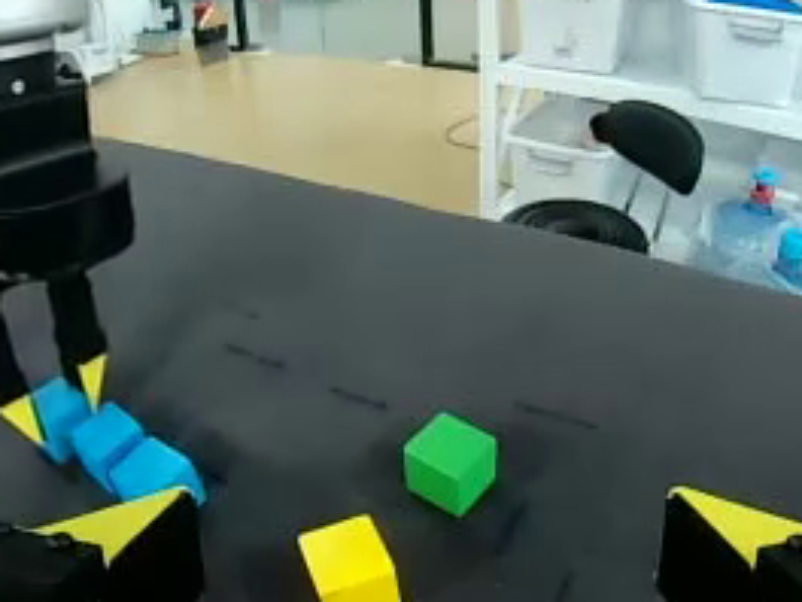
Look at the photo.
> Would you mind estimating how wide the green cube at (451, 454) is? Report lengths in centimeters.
3.9 cm
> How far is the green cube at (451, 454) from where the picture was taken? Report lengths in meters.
0.269 m
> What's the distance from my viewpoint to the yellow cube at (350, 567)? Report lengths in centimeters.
22.0 cm
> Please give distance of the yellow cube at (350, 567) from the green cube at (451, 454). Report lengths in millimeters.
70 mm
